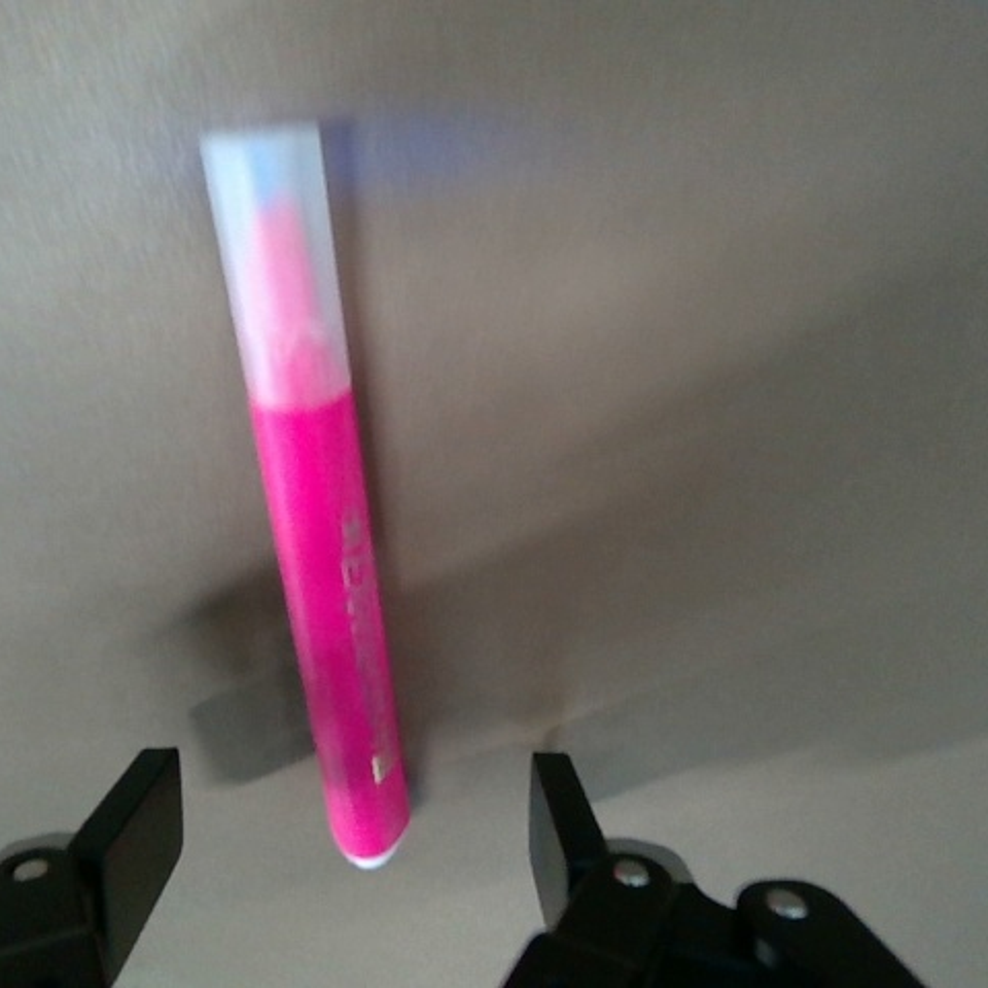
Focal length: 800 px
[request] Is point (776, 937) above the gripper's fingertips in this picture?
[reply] No.
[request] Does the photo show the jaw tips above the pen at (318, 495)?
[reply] No.
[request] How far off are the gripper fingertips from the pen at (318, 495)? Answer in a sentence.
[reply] The straight-line distance between the gripper tips and the pen at (318, 495) is 0.072 metres.
